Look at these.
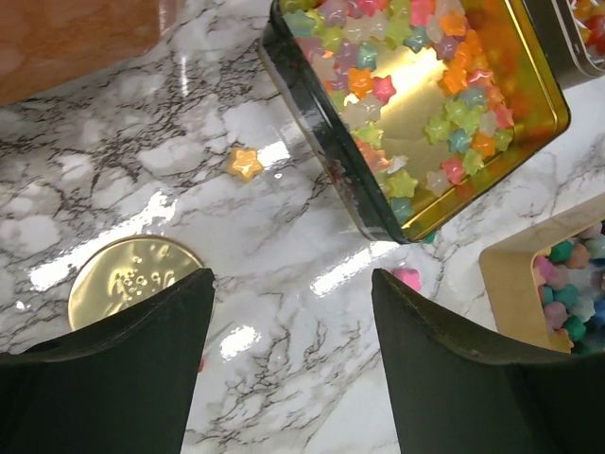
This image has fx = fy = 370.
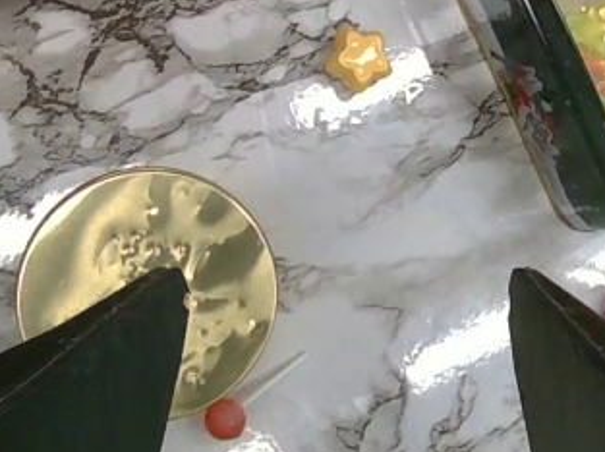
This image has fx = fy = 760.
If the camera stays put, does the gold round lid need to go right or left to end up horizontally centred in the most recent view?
right
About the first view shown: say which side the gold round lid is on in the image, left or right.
left
